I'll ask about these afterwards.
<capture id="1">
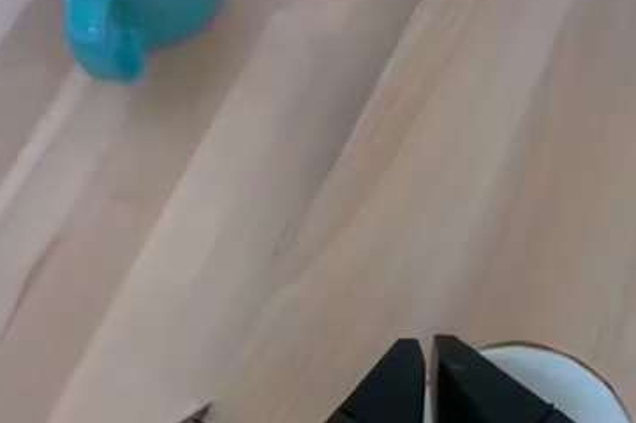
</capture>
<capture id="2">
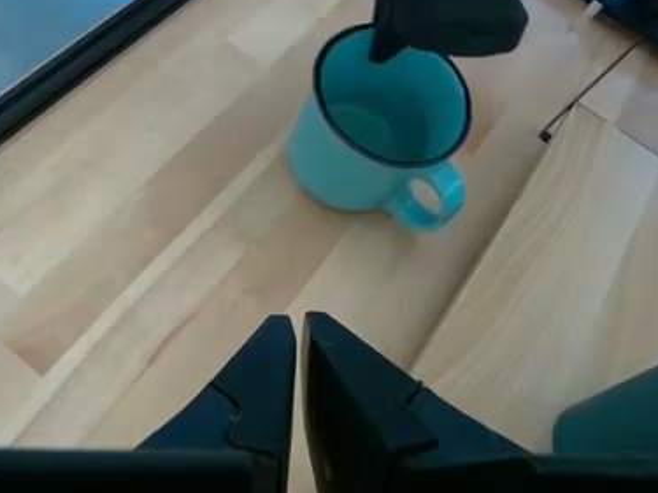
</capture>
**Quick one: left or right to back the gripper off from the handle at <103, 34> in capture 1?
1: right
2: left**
1: right

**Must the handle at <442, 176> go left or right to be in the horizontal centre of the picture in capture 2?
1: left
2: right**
1: left

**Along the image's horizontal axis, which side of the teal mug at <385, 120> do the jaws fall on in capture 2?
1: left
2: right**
1: left

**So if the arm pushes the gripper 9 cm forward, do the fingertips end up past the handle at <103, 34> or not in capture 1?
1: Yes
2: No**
2: No

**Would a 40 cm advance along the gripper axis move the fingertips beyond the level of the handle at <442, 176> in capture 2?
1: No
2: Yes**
2: Yes

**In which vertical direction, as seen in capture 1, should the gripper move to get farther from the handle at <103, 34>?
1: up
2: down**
2: down

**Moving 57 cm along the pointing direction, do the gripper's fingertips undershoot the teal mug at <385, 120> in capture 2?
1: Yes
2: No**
2: No

